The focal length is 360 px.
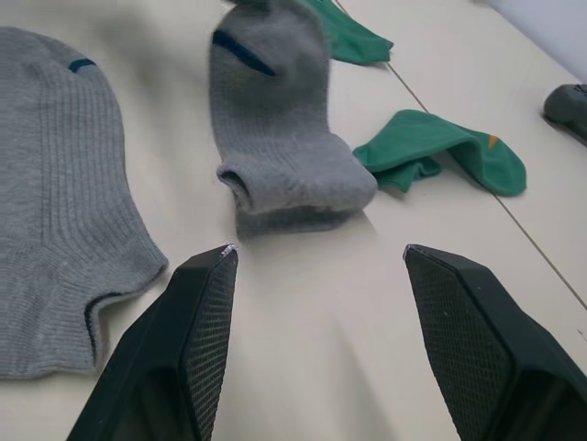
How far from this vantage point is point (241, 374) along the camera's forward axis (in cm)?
14.2

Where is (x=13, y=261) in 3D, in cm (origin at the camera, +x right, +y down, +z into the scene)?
(-10.7, 1.6, 13.5)

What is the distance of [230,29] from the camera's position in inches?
7.92

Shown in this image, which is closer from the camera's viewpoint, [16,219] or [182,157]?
[16,219]

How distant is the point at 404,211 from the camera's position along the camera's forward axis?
23.6 centimetres

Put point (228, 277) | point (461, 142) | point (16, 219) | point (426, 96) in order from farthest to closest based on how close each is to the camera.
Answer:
point (426, 96) > point (461, 142) > point (16, 219) > point (228, 277)

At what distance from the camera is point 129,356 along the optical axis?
0.200 ft

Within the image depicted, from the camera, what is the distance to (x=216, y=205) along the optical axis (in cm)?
18.9

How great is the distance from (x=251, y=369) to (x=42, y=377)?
0.073 m

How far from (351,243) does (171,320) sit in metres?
0.147

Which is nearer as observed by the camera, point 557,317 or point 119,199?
point 119,199

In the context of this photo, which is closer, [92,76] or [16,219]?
[16,219]

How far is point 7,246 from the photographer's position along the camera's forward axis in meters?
0.137

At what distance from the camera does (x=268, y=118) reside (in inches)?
8.94

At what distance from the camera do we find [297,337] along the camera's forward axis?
0.159 m

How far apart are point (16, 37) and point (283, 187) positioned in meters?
0.194

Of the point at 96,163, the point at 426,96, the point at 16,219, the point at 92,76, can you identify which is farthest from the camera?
the point at 426,96

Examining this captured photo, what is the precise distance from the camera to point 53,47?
22.3 centimetres

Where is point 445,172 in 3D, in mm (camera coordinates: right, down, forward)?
(119, -36, 281)

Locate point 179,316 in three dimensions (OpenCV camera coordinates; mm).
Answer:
(-21, 18, 66)

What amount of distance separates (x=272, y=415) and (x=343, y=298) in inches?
2.54

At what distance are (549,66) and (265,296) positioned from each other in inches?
24.94

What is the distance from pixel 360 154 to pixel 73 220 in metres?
0.170
